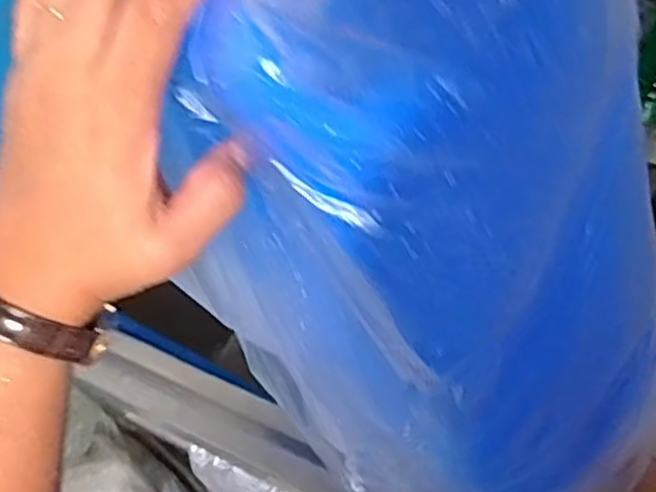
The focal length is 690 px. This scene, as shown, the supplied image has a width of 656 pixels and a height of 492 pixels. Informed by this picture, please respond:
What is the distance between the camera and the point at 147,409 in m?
0.680

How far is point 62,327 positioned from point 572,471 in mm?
291

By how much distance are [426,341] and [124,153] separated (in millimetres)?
142

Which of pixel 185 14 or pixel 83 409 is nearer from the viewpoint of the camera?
pixel 185 14

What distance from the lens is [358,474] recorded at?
1.446ft

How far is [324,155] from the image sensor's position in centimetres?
26.4

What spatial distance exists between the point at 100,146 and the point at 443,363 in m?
0.162

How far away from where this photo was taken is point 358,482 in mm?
446

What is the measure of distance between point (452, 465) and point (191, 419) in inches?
14.07

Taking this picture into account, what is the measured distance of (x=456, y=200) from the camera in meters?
0.279

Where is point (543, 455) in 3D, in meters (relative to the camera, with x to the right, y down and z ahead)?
(0.117, 0.114, 0.376)

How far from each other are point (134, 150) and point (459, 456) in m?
0.242

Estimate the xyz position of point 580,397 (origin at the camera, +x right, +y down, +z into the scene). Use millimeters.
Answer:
(131, 79, 357)

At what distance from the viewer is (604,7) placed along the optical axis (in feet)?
0.854

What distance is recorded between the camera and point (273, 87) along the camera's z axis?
252 millimetres

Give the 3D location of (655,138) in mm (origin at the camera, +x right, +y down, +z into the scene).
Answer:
(381, -125, 797)

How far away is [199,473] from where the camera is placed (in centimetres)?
98.6

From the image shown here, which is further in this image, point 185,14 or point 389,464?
point 389,464

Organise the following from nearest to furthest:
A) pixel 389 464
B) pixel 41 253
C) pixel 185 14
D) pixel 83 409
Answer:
pixel 185 14 → pixel 41 253 → pixel 389 464 → pixel 83 409

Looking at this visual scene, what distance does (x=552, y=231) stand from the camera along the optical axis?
29.0 cm

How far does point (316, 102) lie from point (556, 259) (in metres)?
0.125

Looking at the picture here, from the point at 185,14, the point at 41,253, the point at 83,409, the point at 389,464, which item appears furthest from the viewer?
the point at 83,409
